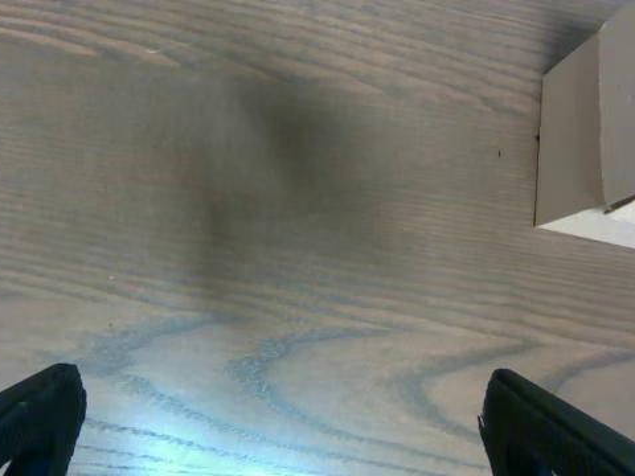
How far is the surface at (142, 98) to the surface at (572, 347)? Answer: roughly 36.5 cm
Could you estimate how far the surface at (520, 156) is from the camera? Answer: roughly 35.6 cm
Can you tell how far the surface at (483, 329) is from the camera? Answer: roughly 31.9 cm
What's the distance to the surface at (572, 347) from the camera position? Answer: roughly 33.0 cm
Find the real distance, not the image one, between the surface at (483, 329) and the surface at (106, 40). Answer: roughly 35.2 cm
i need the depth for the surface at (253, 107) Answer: roughly 32.1 cm
